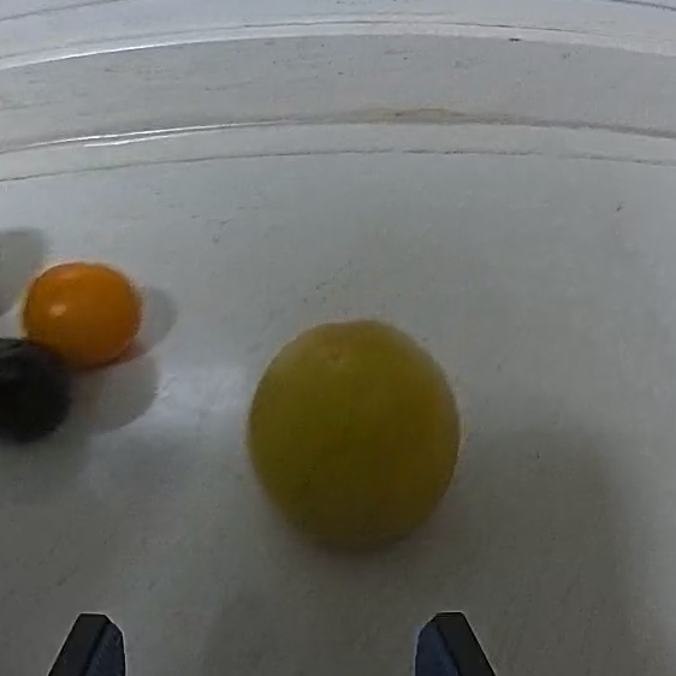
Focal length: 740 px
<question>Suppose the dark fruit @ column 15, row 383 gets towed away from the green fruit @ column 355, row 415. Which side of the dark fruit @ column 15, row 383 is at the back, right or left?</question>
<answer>Right</answer>
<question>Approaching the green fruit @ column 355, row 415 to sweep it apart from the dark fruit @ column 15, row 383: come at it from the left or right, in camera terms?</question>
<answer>Left</answer>
